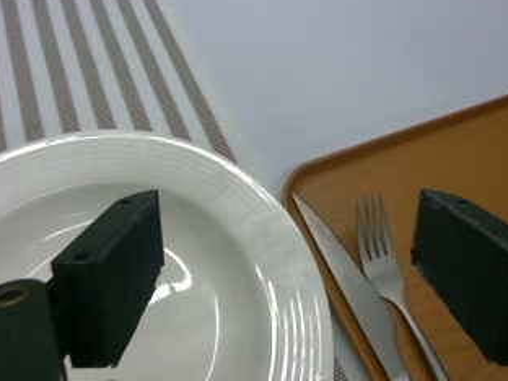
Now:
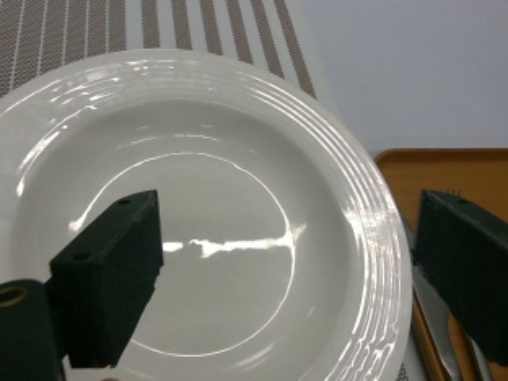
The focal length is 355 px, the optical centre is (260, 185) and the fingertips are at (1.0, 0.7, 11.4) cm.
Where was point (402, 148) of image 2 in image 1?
[321, 157]
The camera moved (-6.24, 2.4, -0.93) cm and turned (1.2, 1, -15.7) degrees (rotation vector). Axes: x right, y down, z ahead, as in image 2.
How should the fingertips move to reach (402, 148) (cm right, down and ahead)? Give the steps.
Same point in image 1: (321, 157)
Lens distortion: small
Without the rotation = (321, 157) rotated by (-1.2, -1, 15.7) degrees = (319, 181)
Parallax in x = 319 − 402 = -83 px
Pixels from centre = 319 − 260 = 59 px
Depth = (focal length × move right − pixels from centre × move ahead) ÷ parallax = (355 × (-6.24) − 59 × (-0.93)) ÷ (-83) = (-2215.2 − (-54.87)) ÷ (-83) = -2160.33 ÷ (-83) = 26.0 cm
Right of the camera = (x − centre x) × depth ÷ focal length = (402 − 260) × 26.0 ÷ 355 = 10.4 cm
Down from the camera = (y − centre y) × depth ÷ focal length = (148 − 185) × 26.0 ÷ 355 = -2.7 cm
Offset = (right, down, depth) − fingertips = (10.4, -2.7, 26.0) − (1.0, 0.7, 11.4) = (9.4, -3.4, 14.6) cm
Would closing now pinch that exact spot? no
